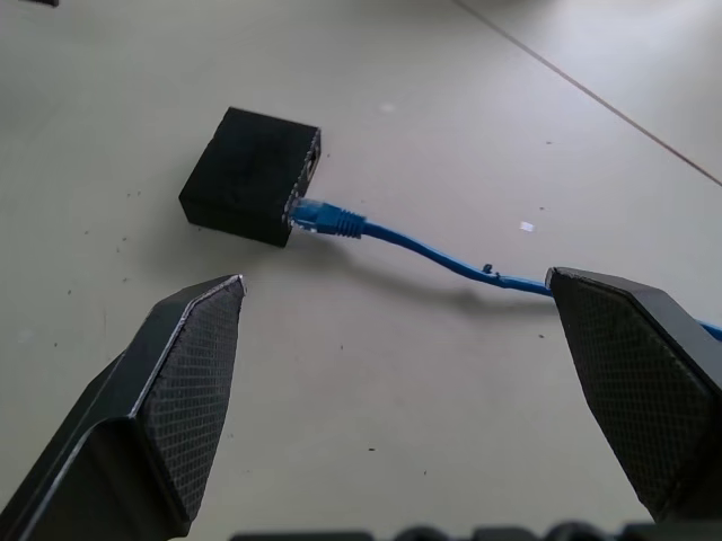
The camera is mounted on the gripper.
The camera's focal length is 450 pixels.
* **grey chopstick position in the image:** Not found
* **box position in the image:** (255, 175)
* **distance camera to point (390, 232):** 184mm
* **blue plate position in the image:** Blue plate not visible
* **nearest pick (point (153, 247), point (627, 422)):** Point (627, 422)
